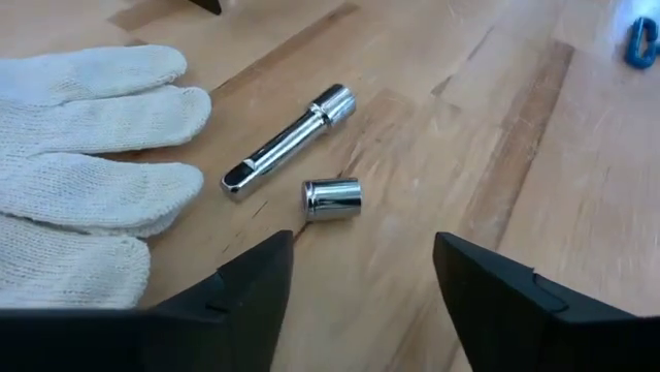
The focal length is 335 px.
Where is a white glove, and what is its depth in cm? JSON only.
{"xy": [84, 176], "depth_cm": 11.7}
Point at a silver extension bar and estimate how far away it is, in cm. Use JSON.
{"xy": [285, 146], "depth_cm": 13.9}
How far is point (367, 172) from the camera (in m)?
0.149
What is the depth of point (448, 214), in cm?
14.1
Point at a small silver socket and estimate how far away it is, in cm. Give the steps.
Pixel: (333, 199)
Endpoints: (303, 201), (361, 197)
Size in pixels = √((361 - 303)² + (201 - 197)²) = 58 px
Real size ≈ 2.2 cm
Distance = focal length × real size / size in pixels = 335 × 2.2 / 58 = 12.7 cm
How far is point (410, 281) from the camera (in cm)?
12.2
